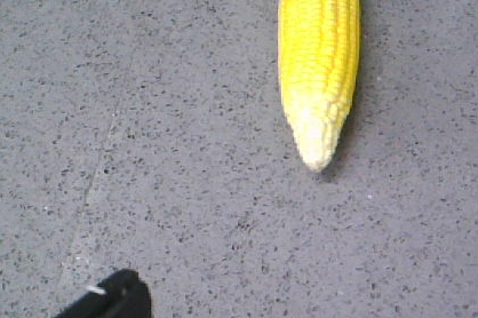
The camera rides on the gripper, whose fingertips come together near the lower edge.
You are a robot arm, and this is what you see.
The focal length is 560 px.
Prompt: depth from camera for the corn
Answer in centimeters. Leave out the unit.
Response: 30.3

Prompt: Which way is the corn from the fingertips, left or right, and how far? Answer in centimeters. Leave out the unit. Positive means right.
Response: -0.7

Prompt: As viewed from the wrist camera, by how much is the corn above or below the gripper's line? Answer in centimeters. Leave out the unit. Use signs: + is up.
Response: 2.3

